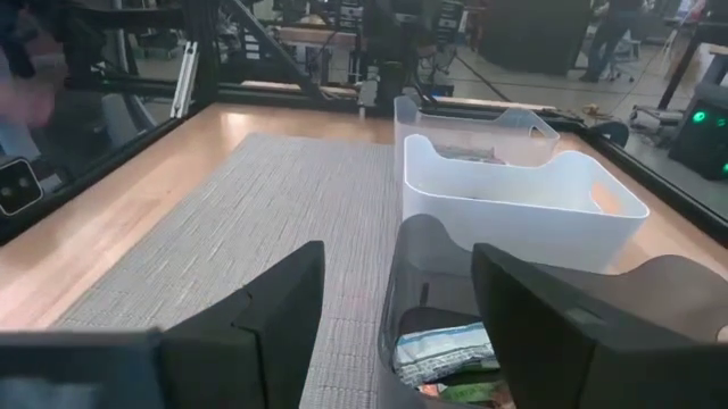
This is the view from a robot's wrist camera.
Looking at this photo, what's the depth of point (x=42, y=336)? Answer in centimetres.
3.6 centimetres.
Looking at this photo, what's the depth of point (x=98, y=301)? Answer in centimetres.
25.8 centimetres.
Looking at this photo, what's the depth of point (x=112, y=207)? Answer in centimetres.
36.3 centimetres.
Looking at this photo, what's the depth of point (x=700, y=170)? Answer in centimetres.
303.6 centimetres.
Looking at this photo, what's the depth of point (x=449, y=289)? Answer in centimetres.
28.5 centimetres.
